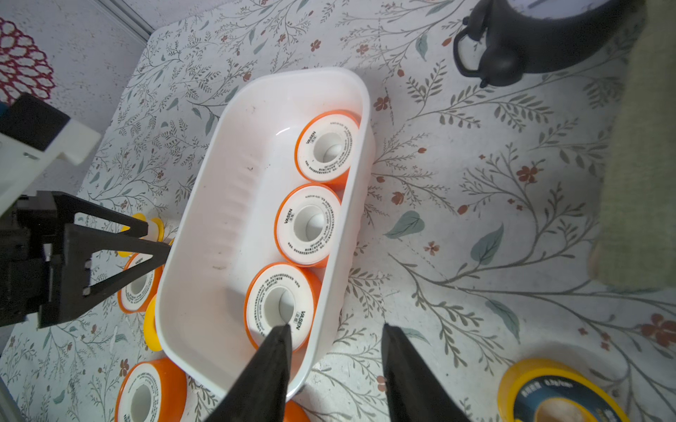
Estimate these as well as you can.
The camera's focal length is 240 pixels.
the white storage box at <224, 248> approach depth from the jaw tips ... 147 mm
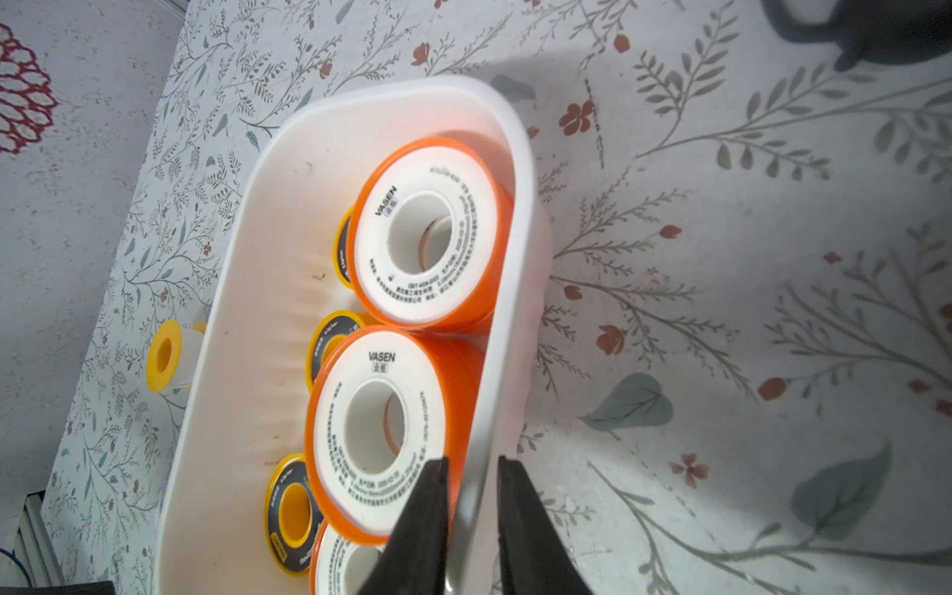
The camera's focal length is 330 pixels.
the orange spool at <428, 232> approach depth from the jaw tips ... 77 mm
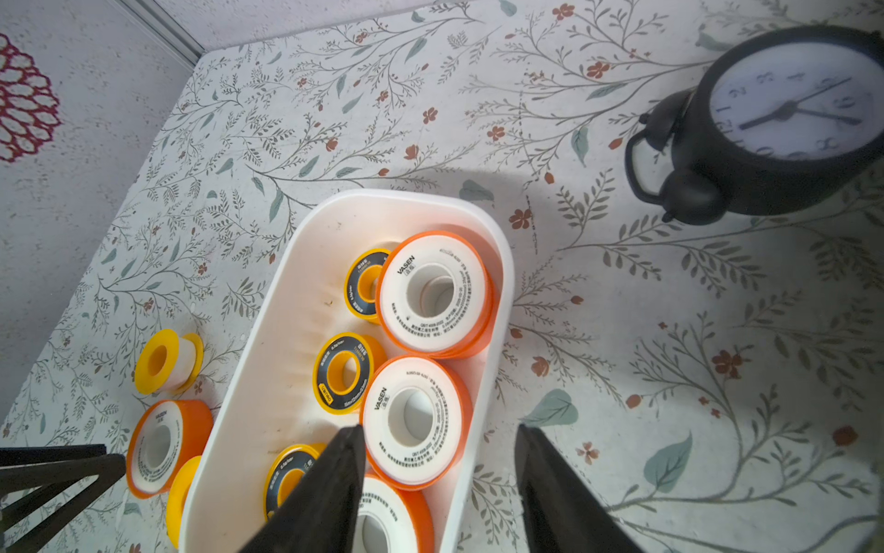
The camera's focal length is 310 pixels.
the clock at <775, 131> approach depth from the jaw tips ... 120 mm
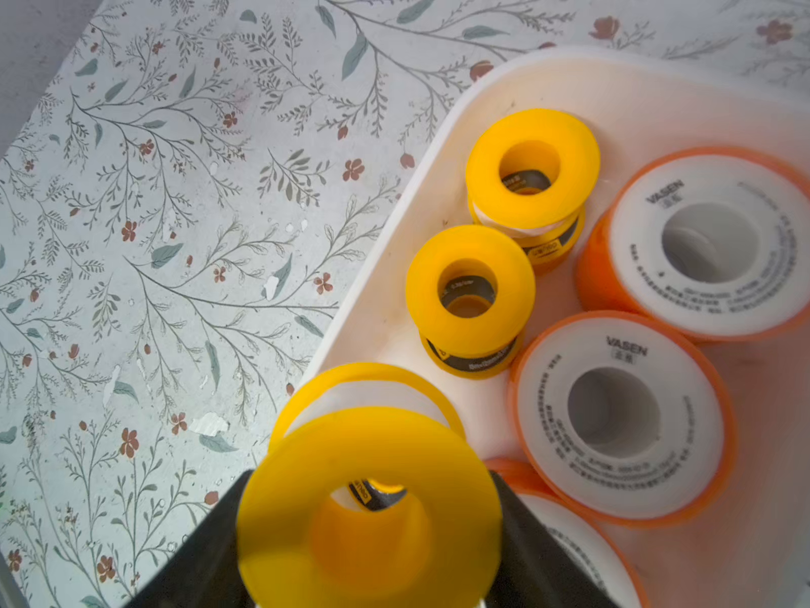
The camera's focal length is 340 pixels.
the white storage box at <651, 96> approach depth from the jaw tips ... 104 mm
